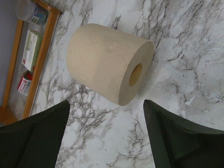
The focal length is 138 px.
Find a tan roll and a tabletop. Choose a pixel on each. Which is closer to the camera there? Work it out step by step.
Tan roll: pixel (101, 67), depth: about 18.3 cm
Tabletop: pixel (181, 52), depth: about 22.4 cm
Depths: 18.3 < 22.4
Closer: tan roll
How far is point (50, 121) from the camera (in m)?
0.102
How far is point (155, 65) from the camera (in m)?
0.250
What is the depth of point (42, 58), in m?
0.408
